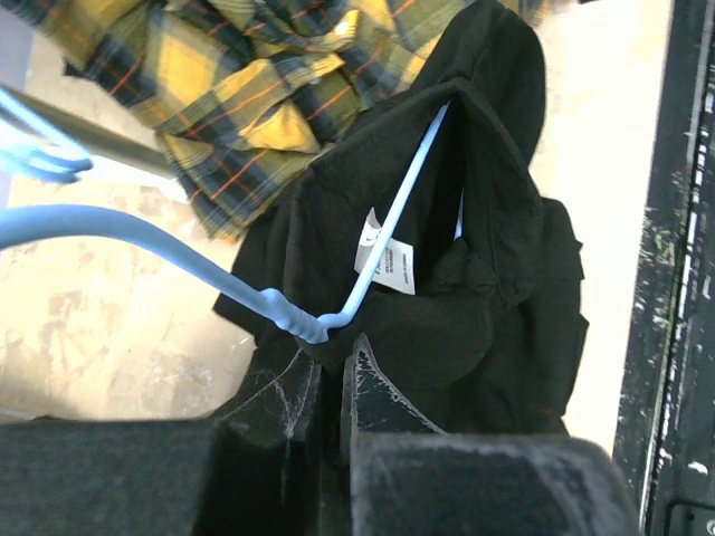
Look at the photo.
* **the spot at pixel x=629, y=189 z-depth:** 0.410 m
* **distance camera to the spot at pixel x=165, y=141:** 0.402 m
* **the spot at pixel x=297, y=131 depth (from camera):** 0.399 m
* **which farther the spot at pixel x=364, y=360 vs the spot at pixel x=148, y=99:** the spot at pixel x=148, y=99
